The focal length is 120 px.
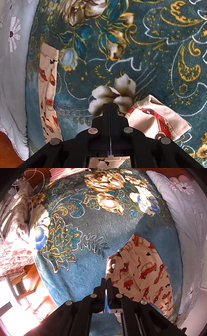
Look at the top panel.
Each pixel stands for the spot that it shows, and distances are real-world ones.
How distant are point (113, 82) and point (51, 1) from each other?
0.362 m

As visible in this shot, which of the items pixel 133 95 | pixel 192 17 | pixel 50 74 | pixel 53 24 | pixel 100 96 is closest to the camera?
pixel 192 17

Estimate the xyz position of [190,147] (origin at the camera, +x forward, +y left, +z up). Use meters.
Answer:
(0.178, -0.181, -0.139)

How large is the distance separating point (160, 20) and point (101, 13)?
13.0 cm

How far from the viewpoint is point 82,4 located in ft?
0.842

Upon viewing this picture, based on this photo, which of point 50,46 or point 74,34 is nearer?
point 74,34

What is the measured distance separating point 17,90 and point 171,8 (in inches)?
27.64

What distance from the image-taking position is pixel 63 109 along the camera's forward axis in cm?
36.7

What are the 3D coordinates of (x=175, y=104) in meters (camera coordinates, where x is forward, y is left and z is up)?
(0.188, -0.129, -0.039)

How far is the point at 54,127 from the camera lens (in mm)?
427

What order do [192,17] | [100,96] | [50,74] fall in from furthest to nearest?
1. [50,74]
2. [100,96]
3. [192,17]

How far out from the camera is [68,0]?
0.284 meters

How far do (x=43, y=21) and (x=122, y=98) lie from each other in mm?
382

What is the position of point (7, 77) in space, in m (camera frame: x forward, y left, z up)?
(0.555, 0.575, 0.024)

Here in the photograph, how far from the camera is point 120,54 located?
0.754 ft

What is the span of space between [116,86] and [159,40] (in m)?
0.124

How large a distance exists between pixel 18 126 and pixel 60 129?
500mm

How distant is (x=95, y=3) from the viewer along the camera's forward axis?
0.776ft

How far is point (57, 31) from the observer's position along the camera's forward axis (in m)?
0.325

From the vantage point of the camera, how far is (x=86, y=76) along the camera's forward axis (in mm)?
287

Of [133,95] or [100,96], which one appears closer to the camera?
[133,95]

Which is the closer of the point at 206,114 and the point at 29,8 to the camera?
the point at 206,114

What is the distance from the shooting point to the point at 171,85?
0.187m
